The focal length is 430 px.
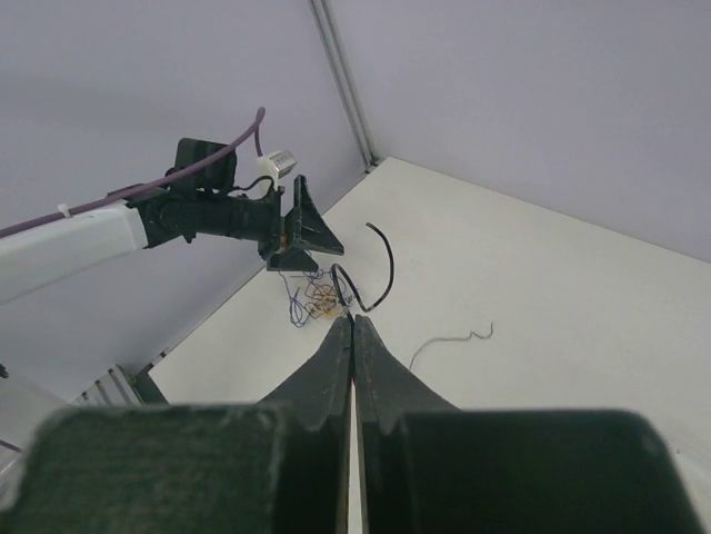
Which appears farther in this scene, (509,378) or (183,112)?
(183,112)

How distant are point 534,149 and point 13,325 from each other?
2.955 ft

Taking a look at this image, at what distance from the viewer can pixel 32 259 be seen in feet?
1.328

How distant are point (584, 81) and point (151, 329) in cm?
86.6

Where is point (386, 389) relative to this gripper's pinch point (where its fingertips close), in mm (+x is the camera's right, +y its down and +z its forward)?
(7, 5, -65)

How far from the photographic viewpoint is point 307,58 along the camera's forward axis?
0.856m

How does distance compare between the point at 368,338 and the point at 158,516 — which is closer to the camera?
the point at 158,516

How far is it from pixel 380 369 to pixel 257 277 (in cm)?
82.6

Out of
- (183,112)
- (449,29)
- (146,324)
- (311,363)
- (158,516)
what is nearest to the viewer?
(158,516)

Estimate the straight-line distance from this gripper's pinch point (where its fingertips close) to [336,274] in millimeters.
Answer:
674

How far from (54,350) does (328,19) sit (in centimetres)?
79.2

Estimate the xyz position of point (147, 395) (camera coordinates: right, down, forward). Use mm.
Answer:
(-386, 225, 793)

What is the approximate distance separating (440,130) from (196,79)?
0.454 meters

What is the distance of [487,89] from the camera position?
701mm

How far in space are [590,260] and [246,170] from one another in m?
0.650

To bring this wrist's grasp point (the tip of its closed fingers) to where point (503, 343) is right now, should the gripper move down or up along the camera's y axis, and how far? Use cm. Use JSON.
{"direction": "down", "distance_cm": 8.7}

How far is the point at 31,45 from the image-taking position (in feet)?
1.855

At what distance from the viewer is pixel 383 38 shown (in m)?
0.779

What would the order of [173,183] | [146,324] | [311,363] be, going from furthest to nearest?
[146,324] > [173,183] > [311,363]

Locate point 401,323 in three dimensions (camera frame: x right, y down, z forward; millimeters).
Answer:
(74, 83, 721)

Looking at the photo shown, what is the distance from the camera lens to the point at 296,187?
0.585 m

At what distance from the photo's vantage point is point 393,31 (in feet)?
2.473

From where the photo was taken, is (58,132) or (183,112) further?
(183,112)

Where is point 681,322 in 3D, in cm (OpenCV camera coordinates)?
(44.7, 6.7, 59.1)

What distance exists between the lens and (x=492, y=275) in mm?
731

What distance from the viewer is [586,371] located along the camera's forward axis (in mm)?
586

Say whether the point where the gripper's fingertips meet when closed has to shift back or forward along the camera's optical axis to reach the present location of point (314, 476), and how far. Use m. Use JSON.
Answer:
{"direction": "back", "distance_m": 0.101}
